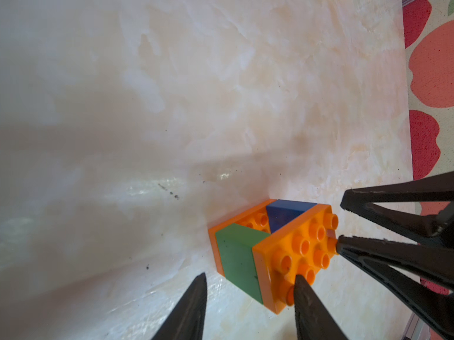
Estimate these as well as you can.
Hey, is the orange brick at x=297, y=250 more than 45mm away from the gripper's fingertips if you measure in a straight line? True or false?
=> false
Is the Euclidean distance from the gripper fingertips to the green lego brick at x=239, y=238 at most 9.8mm? True or false?
=> false
